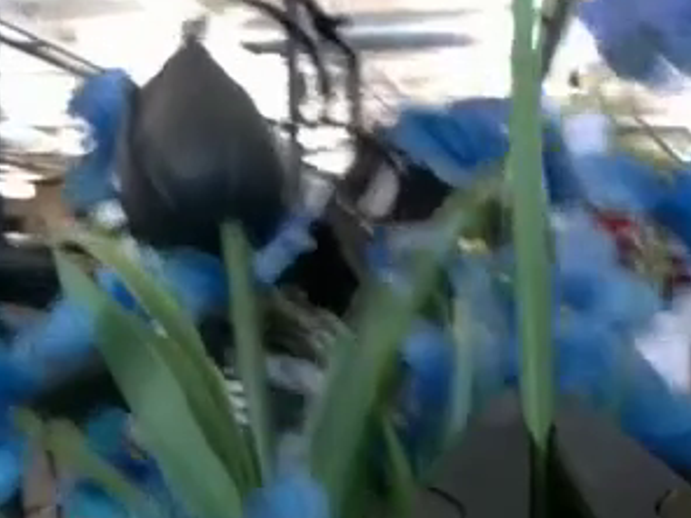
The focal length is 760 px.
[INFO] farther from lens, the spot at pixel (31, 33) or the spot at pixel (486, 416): the spot at pixel (31, 33)
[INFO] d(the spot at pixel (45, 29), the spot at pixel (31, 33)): 8.6 cm
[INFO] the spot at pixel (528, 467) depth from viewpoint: 7.7 cm
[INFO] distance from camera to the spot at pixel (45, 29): 500.7 cm
